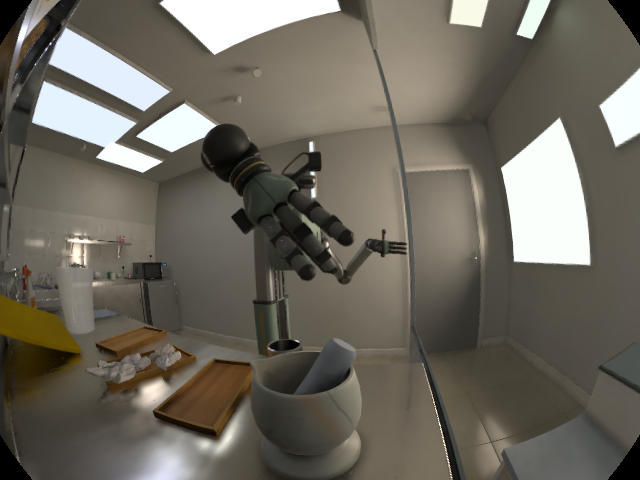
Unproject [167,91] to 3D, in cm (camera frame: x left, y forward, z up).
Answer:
(129.3, 131.1, 125.9)

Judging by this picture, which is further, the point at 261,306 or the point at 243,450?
the point at 261,306

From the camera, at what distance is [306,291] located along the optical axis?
2.467 m

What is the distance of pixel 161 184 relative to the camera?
11.021ft

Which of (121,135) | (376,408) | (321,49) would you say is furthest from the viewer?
(121,135)

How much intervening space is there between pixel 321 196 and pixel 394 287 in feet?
4.139

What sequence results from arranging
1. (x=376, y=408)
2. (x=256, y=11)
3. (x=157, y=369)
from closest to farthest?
(x=376, y=408) → (x=157, y=369) → (x=256, y=11)

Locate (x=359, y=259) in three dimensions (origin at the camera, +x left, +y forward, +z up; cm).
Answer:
(-24.4, 137.9, -12.1)

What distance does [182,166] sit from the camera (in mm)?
2919

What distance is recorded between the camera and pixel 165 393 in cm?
32.6

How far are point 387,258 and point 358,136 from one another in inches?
55.98

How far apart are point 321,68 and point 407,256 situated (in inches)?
75.36

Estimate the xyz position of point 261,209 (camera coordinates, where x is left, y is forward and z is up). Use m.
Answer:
(0.069, 0.258, 0.036)

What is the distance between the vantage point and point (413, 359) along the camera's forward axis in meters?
0.666

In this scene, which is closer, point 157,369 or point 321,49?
point 157,369

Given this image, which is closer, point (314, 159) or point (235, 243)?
point (314, 159)

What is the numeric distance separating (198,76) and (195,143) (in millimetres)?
1209

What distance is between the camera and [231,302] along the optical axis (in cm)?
274.2

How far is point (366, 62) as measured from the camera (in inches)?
53.25

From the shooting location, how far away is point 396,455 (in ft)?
0.651

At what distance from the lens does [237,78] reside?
1.434 meters

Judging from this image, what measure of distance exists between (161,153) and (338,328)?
3189mm

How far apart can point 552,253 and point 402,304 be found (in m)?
1.553
